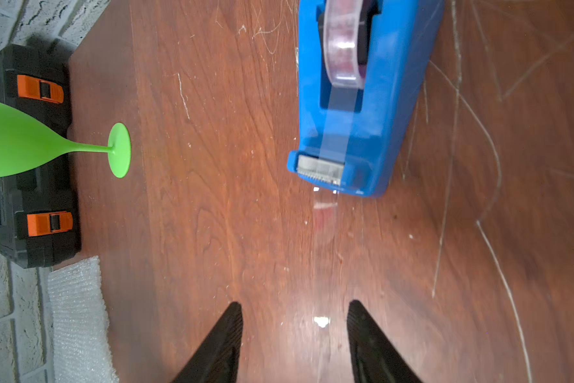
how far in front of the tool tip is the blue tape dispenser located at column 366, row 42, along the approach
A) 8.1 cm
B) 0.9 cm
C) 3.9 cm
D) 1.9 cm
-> C) 3.9 cm
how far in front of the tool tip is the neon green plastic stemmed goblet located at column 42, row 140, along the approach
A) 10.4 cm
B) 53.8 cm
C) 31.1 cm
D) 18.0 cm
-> D) 18.0 cm
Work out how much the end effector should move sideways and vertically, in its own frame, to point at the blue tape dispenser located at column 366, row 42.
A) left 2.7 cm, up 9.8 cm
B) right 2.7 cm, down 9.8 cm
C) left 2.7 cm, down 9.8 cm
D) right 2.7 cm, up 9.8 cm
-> D) right 2.7 cm, up 9.8 cm
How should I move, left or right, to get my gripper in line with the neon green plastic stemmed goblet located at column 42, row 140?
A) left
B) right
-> A) left
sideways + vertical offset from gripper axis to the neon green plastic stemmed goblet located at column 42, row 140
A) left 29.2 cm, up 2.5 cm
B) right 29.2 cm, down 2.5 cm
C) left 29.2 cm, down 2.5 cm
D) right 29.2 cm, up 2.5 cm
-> A) left 29.2 cm, up 2.5 cm
